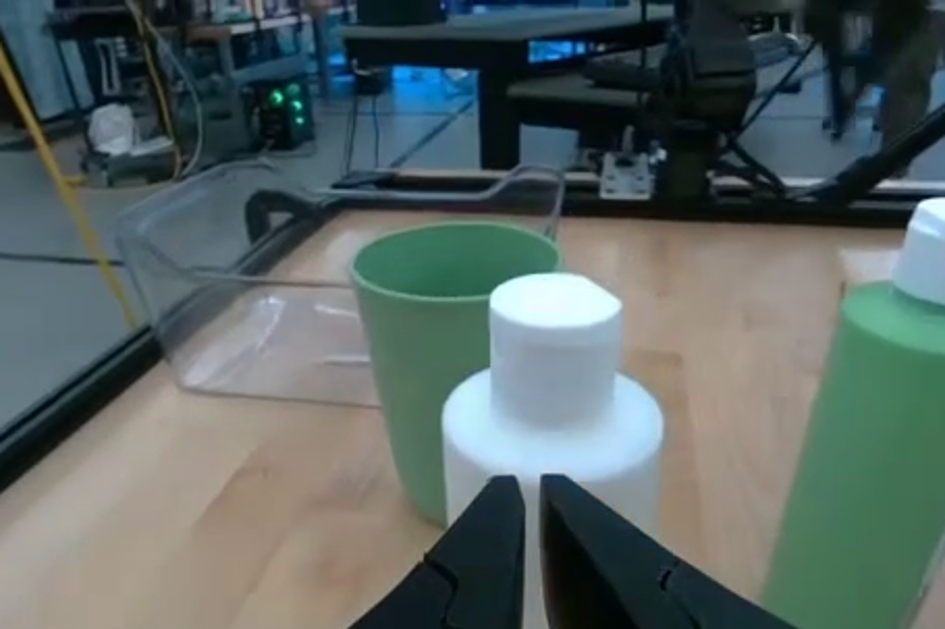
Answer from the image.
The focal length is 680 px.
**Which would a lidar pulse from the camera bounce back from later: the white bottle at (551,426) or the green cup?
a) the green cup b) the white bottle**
a)

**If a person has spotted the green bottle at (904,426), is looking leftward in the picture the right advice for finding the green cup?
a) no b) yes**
b)

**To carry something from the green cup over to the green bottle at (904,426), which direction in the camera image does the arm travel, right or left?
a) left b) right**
b)

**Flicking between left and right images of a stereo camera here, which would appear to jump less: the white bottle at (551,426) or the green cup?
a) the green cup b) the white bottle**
a)

